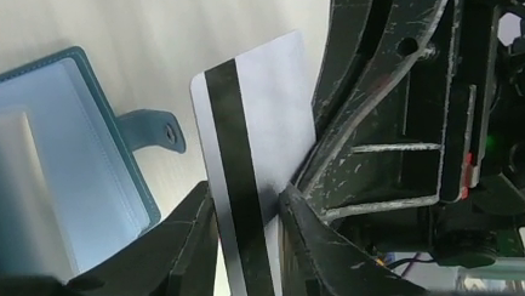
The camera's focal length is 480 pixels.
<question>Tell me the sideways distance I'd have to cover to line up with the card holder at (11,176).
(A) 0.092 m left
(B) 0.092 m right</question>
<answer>(A)</answer>
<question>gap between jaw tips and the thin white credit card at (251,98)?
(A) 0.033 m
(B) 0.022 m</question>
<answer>(A)</answer>
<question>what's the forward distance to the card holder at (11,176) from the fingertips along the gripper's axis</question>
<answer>0.024 m.</answer>
